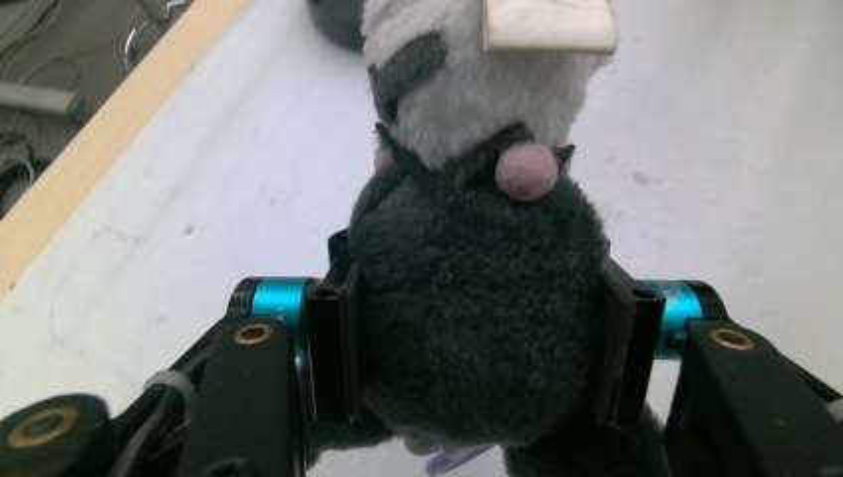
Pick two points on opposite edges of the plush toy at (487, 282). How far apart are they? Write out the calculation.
Physical size ≈ 6.9 cm
Endpoints: (487, 52), (487, 446)
Apparent size = 446 − 52 = 394 px
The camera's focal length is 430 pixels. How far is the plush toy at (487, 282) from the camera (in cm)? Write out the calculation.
Depth = focal length × physical size ÷ apparent size = 430 × 6.9 ÷ 394 = 7.5 cm
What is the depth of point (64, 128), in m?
1.284
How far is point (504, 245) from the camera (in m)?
0.073
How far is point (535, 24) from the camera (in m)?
0.066
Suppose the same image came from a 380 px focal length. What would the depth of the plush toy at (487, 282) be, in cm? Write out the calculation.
Depth = focal length × physical size ÷ apparent size = 380 × 6.9 ÷ 394 = 6.7 cm
